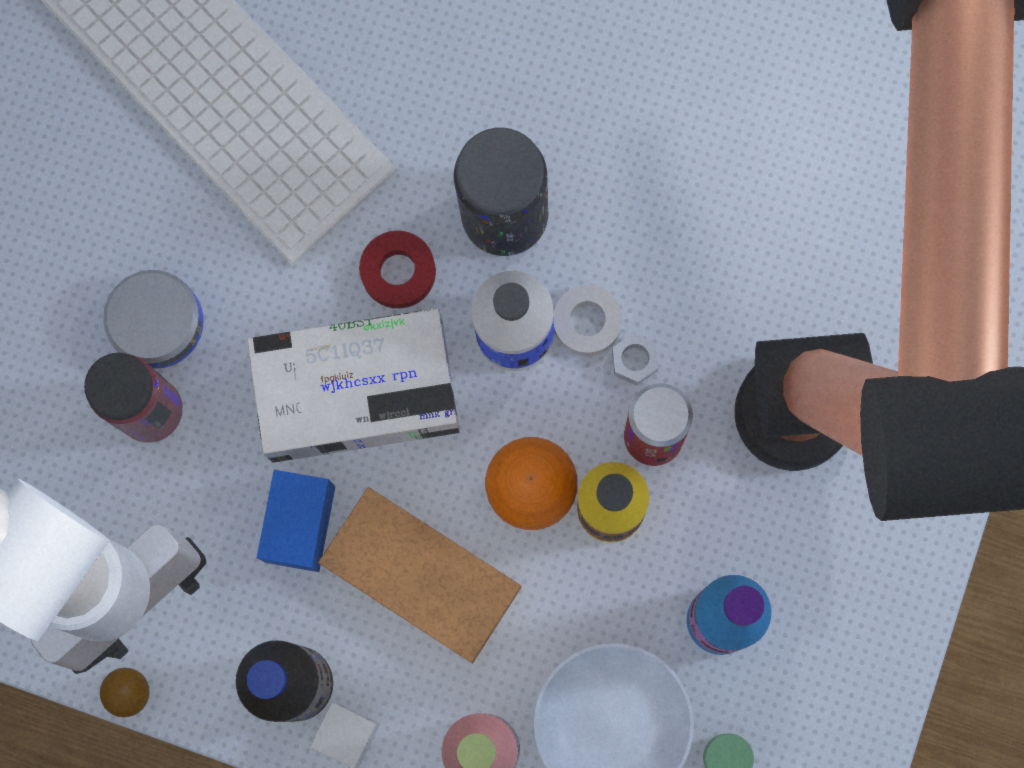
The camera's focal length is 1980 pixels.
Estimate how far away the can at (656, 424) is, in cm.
162.9
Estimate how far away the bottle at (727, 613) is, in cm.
159.5
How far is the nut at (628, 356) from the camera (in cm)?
173.8
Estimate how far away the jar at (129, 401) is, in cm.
169.3
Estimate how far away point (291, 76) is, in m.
1.810
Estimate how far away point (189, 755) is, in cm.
247.7
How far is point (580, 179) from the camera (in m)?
1.805
